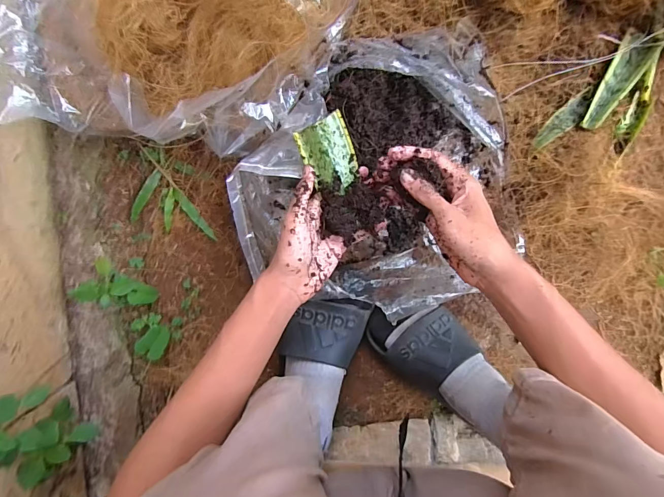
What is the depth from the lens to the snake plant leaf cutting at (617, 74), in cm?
45.0
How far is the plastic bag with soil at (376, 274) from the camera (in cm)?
45.9
